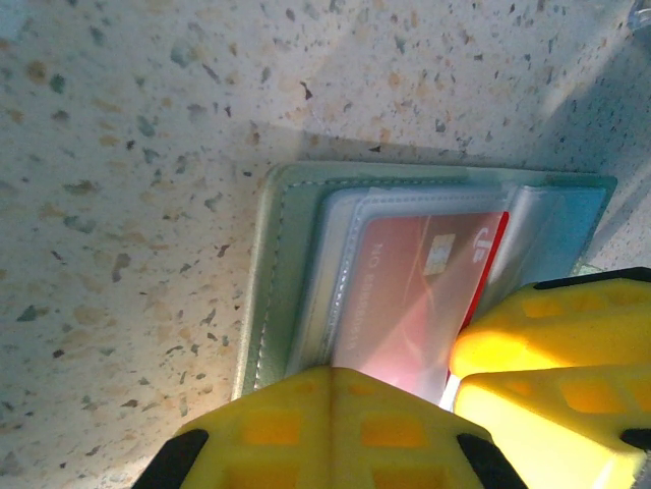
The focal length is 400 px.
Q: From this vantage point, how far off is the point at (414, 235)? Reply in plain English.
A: Looks like 91 mm.
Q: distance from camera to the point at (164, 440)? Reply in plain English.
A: That's 83 mm.
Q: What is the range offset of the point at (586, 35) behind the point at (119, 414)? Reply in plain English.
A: Roughly 39 mm.
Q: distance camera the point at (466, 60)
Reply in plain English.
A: About 89 mm.
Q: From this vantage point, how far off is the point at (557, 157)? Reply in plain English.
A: It's about 133 mm away.
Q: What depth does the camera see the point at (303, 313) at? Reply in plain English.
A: Its depth is about 84 mm.
